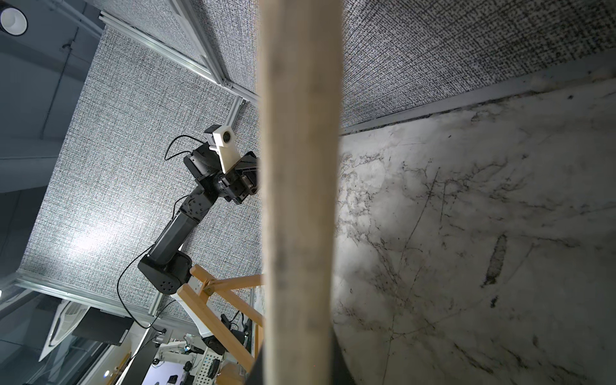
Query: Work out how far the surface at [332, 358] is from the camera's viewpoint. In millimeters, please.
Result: ~60 mm
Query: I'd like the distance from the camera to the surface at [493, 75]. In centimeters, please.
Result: ~23.1 cm
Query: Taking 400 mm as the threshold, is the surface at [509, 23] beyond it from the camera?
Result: Nope
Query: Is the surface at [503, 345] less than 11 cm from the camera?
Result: Nope
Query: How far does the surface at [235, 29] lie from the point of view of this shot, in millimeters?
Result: ~461 mm
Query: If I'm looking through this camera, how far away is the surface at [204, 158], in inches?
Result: ~18.0 in
